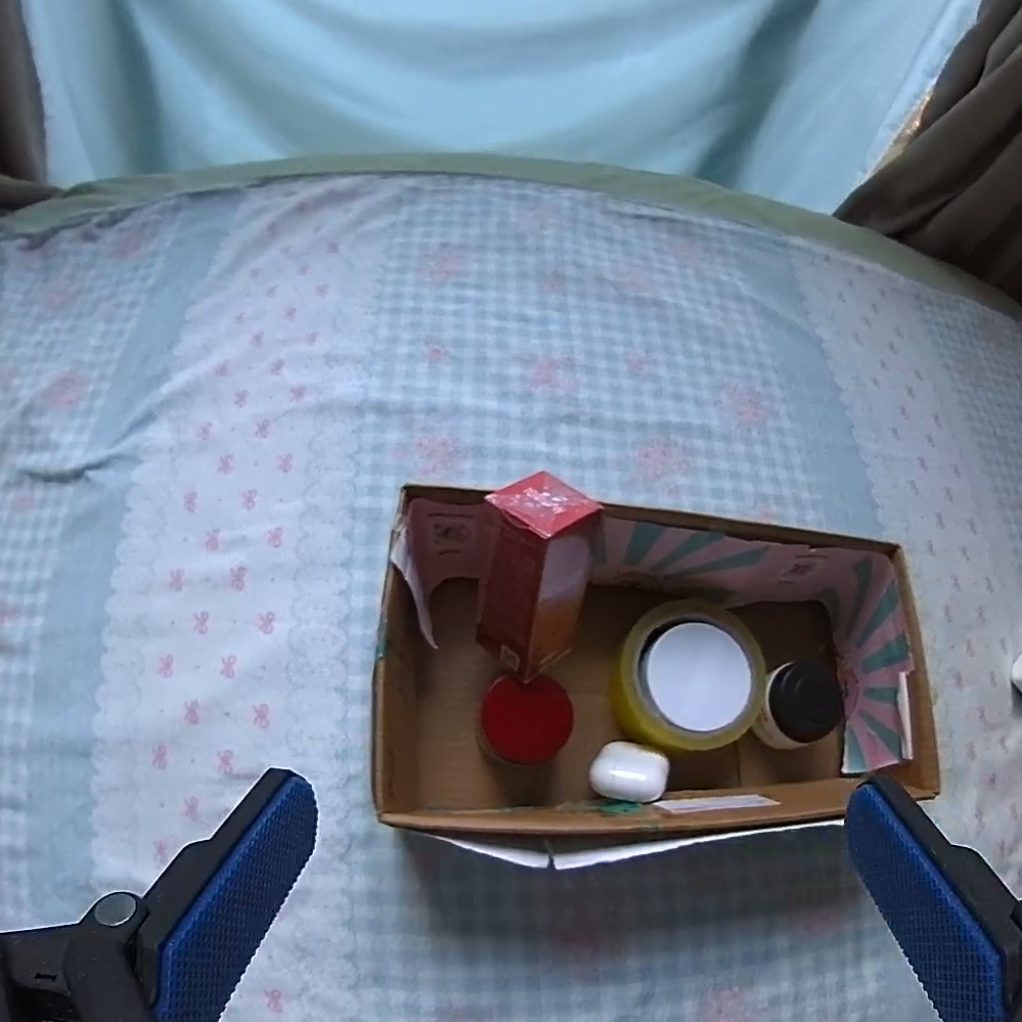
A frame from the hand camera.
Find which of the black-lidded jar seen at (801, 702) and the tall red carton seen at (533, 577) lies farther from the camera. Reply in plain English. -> Of the pair the black-lidded jar seen at (801, 702) and the tall red carton seen at (533, 577), the one farther out is the black-lidded jar.
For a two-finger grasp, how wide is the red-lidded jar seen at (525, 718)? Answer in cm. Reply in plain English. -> The red-lidded jar seen at (525, 718) is roughly 5.4 cm across.
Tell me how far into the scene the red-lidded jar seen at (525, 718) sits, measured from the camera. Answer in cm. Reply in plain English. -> The red-lidded jar seen at (525, 718) sits 34.5 cm from the camera.
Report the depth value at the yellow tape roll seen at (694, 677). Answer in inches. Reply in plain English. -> The z-distance from the camera to the yellow tape roll seen at (694, 677) is 14.8 in.
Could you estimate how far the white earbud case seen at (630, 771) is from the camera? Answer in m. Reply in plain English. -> The white earbud case seen at (630, 771) is at a depth of 0.340 m.
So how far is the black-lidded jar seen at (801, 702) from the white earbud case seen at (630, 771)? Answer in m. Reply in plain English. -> The real-world distance between the black-lidded jar seen at (801, 702) and the white earbud case seen at (630, 771) is approximately 0.120 m.
